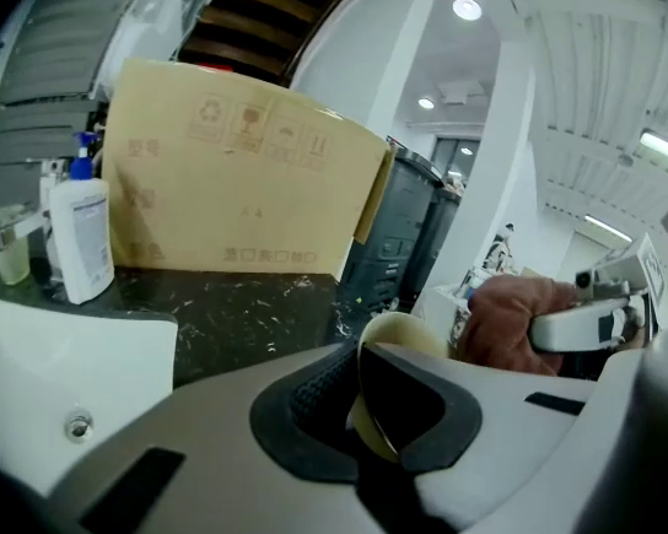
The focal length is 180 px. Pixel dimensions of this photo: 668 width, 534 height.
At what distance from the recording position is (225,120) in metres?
0.213

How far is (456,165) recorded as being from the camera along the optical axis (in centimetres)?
490.8

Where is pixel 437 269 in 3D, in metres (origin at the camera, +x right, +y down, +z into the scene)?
(0.700, 0.023, 1.142)

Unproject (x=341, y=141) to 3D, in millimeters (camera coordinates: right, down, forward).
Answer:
(11, -240, 313)

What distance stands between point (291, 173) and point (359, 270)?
695 mm

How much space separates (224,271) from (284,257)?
0.420ft

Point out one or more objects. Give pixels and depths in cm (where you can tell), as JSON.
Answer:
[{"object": "cardboard box", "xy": [244, 178], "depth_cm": 27.8}, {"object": "dark worktop", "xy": [258, 313], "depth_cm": 25.8}, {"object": "white sink", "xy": [62, 362]}, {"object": "cream bowl", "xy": [392, 336]}]

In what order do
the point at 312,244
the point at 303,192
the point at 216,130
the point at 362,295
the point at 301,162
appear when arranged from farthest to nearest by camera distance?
1. the point at 362,295
2. the point at 312,244
3. the point at 303,192
4. the point at 301,162
5. the point at 216,130

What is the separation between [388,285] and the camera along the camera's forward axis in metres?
1.137

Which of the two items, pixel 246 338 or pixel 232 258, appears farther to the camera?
pixel 232 258

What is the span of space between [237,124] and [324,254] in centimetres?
32.3

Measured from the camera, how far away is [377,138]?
0.338 metres

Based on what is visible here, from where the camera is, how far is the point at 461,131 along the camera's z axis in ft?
13.953

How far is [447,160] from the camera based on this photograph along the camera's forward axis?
5131mm

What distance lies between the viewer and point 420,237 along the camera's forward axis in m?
1.421

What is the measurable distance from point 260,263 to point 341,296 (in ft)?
0.599

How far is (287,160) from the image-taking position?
11.50 inches

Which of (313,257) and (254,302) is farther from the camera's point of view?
(313,257)
